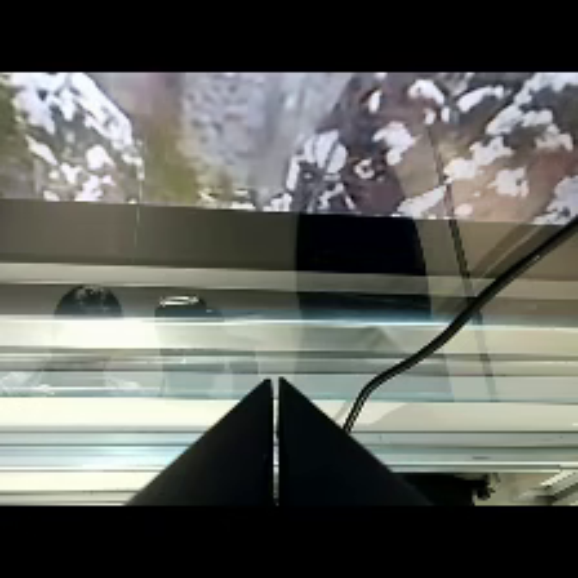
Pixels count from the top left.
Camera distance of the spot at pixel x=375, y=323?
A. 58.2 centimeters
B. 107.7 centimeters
A
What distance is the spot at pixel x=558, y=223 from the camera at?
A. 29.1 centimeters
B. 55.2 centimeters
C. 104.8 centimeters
A
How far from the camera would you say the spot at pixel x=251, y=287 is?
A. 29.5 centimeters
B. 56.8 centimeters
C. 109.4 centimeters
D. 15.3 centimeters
B
